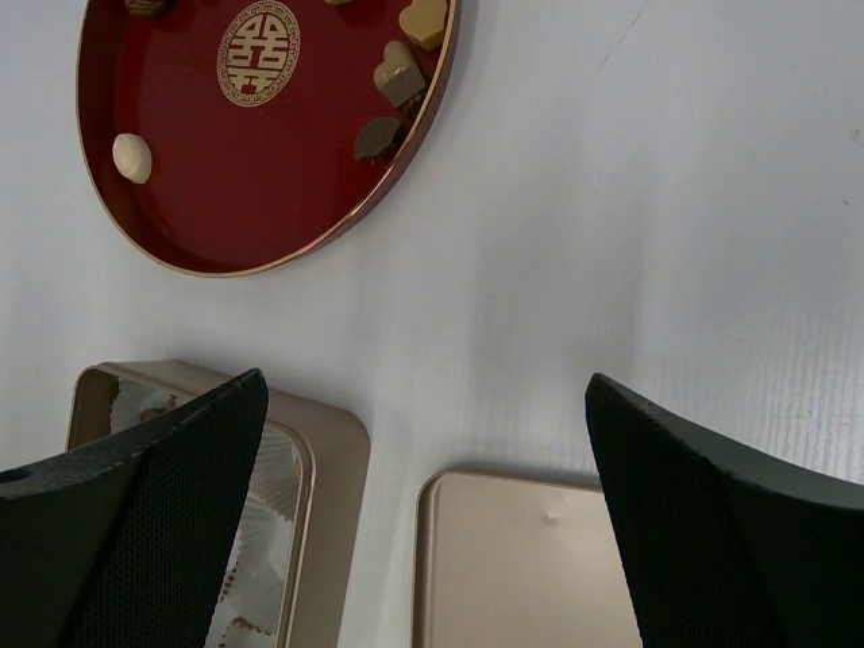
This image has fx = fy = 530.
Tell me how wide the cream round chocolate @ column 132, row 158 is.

approx. 2.7 centimetres

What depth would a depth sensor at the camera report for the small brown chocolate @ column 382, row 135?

approx. 29.2 centimetres

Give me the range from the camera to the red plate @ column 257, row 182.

approx. 34.2 centimetres

